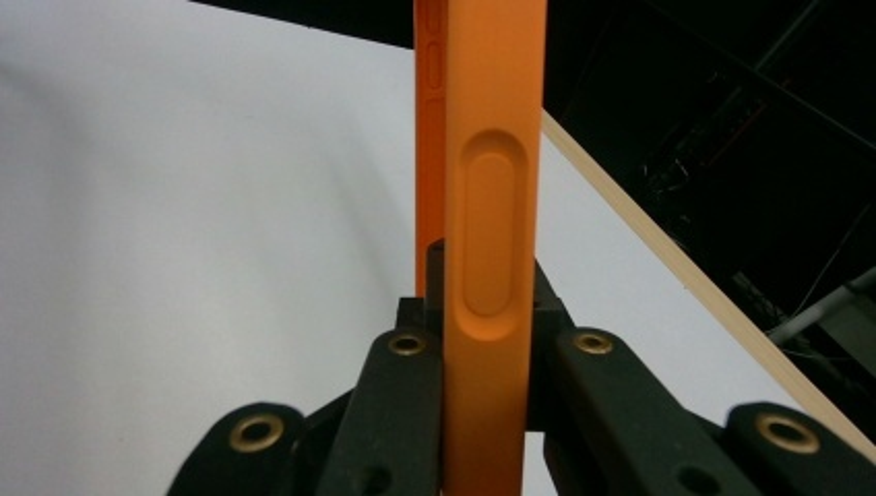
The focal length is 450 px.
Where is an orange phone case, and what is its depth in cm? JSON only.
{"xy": [494, 25], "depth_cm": 5.8}
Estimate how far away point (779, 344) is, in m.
1.42
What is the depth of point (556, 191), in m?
0.44
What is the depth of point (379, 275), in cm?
27.2
